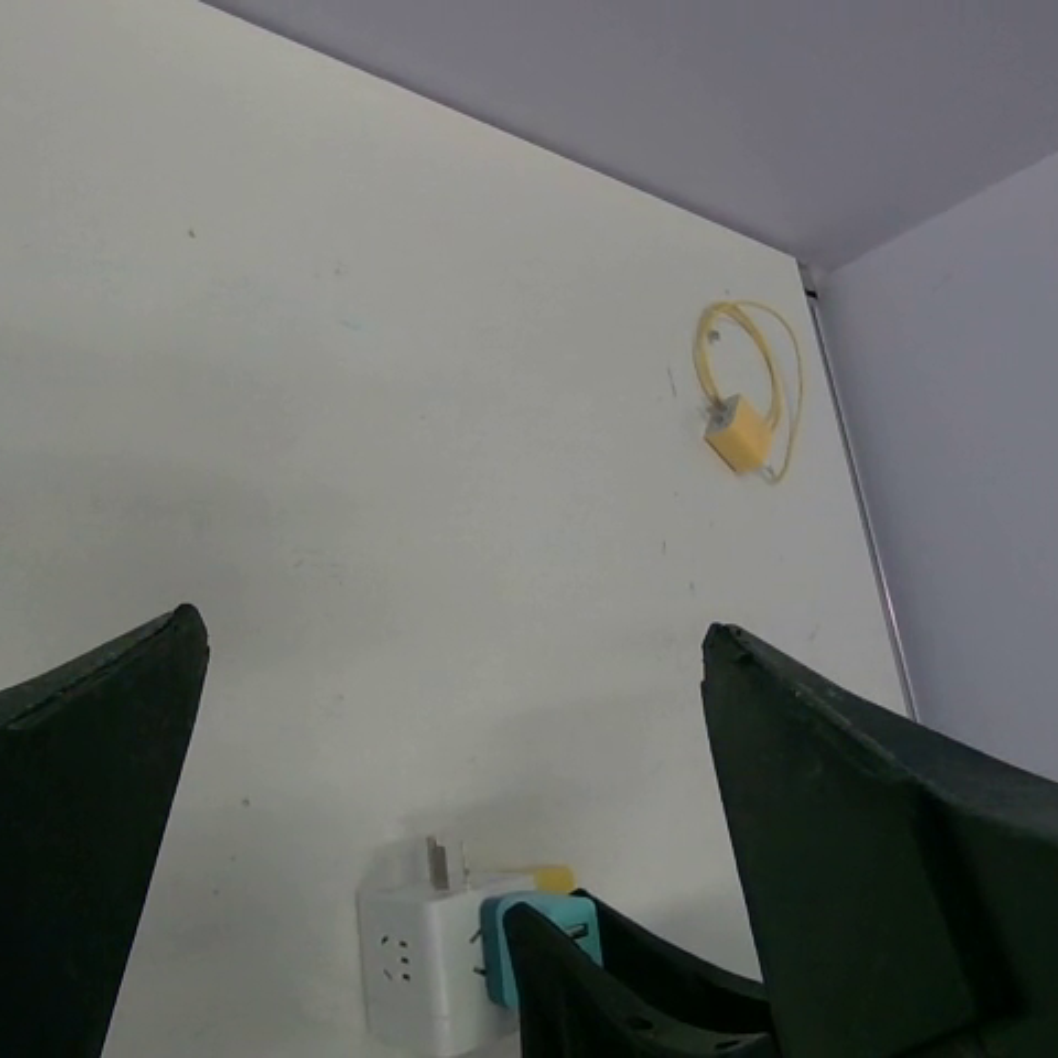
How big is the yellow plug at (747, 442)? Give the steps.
Actual size ~ 5.7 cm
Opposite edges: (713, 408), (766, 461)
Apparent size = sqrt((766 - 713)**2 + (461 - 408)**2) = 75 px
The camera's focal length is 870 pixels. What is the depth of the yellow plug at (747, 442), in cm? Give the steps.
Depth = focal length * actual size / apparent size = 870 * 5.7 / 75 = 66.1 cm
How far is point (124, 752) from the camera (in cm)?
11.6
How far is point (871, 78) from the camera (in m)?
0.599
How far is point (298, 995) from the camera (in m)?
0.361
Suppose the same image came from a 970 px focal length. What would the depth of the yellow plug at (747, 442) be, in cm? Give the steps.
Depth = focal length * actual size / apparent size = 970 * 5.7 / 75 = 73.7 cm
